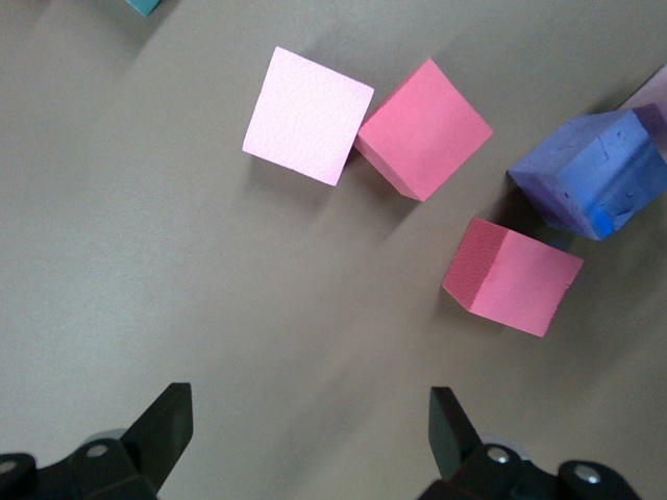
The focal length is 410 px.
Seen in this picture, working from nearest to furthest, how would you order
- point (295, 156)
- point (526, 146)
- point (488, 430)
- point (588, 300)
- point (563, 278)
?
1. point (295, 156)
2. point (563, 278)
3. point (526, 146)
4. point (588, 300)
5. point (488, 430)

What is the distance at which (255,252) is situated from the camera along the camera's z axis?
30.9 cm

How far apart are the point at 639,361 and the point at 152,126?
0.45 metres

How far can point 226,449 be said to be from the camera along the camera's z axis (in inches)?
13.74

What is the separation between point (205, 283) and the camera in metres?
0.31

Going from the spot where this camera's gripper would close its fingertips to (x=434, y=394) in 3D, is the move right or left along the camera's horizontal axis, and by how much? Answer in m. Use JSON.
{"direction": "right", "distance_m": 0.045}

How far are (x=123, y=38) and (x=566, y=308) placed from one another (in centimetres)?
39.4

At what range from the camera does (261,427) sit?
0.35 m

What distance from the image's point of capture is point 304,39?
27.6 centimetres

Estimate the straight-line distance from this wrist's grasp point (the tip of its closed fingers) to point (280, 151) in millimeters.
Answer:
140

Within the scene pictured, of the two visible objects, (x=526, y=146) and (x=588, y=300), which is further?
(x=588, y=300)

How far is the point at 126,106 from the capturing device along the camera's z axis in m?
0.28

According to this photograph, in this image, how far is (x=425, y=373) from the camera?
1.131 ft

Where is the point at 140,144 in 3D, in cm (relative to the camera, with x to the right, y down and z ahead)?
(-13.9, -7.8, 28.5)

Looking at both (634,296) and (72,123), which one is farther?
(634,296)

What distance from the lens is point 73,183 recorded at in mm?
288

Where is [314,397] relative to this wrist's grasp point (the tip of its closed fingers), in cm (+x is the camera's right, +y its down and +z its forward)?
(-0.9, 5.9, 17.8)

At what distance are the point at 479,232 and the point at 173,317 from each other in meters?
0.24

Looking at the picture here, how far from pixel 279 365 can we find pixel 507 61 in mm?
290

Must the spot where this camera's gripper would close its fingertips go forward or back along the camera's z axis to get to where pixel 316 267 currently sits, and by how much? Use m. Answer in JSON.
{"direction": "forward", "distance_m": 0.151}

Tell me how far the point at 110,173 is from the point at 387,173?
19.7 cm

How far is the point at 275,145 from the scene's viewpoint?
0.23 meters

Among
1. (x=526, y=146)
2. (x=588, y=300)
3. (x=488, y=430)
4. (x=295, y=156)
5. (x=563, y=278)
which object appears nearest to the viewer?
(x=295, y=156)

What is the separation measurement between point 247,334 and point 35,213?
17.8cm

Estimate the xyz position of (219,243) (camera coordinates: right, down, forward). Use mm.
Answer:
(-89, -9, 305)

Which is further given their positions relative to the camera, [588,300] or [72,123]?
[588,300]

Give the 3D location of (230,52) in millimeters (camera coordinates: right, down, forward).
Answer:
(-72, -138, 275)
